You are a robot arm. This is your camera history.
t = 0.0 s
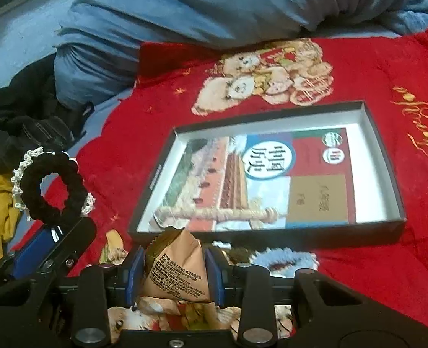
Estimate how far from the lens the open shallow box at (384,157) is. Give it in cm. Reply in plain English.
31.1 cm.
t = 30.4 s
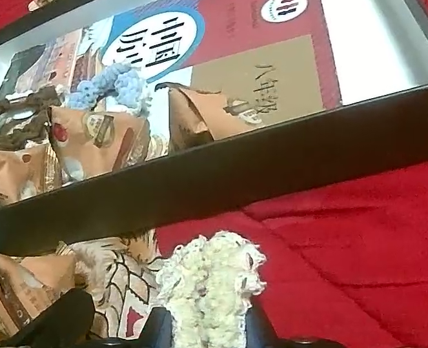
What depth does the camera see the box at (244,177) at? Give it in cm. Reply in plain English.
Approximately 20.1 cm.
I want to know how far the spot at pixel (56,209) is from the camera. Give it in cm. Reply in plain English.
Roughly 21.8 cm.
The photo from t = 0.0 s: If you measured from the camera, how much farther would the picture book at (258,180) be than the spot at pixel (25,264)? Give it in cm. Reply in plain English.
It's 23.3 cm farther away.
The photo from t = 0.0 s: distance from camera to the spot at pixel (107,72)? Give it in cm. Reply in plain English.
Depth: 73.8 cm.
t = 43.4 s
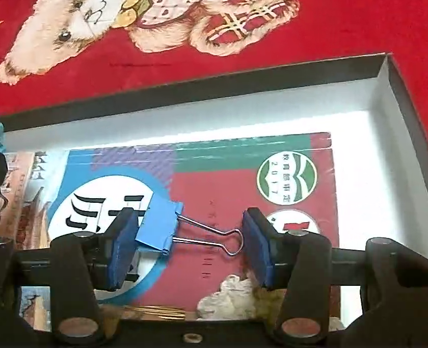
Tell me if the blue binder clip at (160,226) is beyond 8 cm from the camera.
Yep.
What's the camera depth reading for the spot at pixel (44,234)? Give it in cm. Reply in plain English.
It's about 20.6 cm away.
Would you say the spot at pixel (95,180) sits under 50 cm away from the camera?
Yep.
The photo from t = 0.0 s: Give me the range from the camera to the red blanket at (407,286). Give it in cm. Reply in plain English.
The camera is 22.1 cm from the red blanket at (407,286).
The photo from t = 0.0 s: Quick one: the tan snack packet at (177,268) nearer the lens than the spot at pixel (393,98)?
Yep.
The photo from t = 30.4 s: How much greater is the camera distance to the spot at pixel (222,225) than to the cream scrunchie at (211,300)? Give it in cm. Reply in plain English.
The spot at pixel (222,225) is 6.9 cm farther back.
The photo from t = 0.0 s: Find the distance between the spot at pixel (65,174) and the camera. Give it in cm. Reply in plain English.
18.1 cm.
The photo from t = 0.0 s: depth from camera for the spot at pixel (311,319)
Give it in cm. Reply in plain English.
6.1 cm.
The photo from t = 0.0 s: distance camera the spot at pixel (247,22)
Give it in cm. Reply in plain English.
The camera is 62.5 cm from the spot at pixel (247,22).
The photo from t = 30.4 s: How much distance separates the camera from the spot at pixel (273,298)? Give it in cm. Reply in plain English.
The spot at pixel (273,298) sits about 18.6 cm away.
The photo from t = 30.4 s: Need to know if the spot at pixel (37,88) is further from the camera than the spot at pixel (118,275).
Yep.
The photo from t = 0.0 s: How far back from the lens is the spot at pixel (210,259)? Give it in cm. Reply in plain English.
I'd say 11.4 cm.
